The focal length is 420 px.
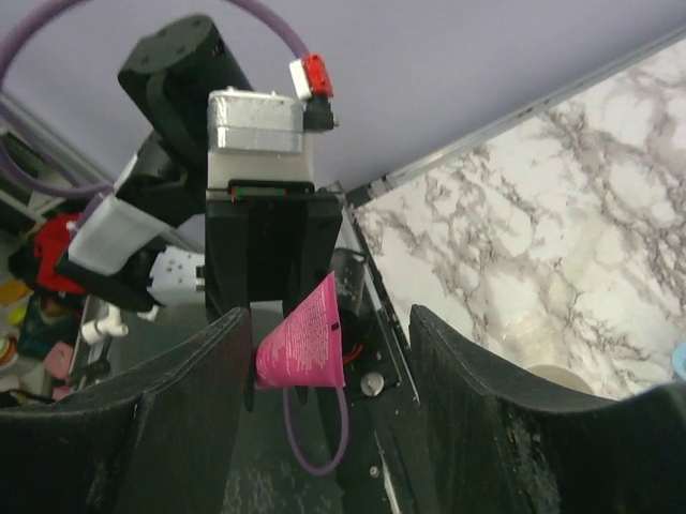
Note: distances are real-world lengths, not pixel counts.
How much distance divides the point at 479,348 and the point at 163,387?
0.225 feet

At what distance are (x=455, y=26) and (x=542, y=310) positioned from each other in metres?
0.41

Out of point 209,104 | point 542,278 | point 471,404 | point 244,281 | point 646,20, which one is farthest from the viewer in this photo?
point 646,20

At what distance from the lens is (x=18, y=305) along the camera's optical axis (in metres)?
2.11

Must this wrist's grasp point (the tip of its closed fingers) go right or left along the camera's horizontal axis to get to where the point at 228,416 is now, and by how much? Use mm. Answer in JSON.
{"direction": "left", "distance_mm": 26}

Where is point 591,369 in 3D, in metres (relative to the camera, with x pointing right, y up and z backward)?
(0.265, -0.119, -0.449)

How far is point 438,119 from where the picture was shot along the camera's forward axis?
0.71 metres

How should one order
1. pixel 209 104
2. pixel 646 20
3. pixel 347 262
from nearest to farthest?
pixel 209 104, pixel 347 262, pixel 646 20

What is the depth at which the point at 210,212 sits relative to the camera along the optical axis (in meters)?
0.21

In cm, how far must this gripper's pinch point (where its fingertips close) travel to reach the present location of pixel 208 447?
6.2

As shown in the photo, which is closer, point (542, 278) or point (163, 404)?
point (163, 404)

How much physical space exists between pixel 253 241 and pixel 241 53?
16.11 inches

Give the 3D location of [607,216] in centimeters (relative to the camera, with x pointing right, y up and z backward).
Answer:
(33.4, 5.5, -53.2)

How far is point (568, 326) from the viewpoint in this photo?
48.2 centimetres

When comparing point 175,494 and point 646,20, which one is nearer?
point 175,494

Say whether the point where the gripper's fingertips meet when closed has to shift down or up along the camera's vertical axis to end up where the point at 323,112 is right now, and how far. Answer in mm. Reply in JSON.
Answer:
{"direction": "up", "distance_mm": 89}

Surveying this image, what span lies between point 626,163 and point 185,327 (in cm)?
71.3

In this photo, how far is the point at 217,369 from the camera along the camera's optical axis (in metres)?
0.10

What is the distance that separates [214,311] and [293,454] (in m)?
0.33

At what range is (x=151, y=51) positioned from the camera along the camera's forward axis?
0.25m

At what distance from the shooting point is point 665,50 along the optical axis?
63.5cm

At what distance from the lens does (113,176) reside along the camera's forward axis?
636mm

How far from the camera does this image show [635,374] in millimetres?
431

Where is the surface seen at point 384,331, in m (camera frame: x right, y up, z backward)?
(0.052, -0.097, -0.573)

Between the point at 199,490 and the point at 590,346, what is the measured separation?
1.575 feet

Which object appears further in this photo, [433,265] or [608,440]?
[433,265]

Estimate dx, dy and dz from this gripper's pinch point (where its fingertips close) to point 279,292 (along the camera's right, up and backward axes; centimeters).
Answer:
(-4.1, -0.4, -14.6)
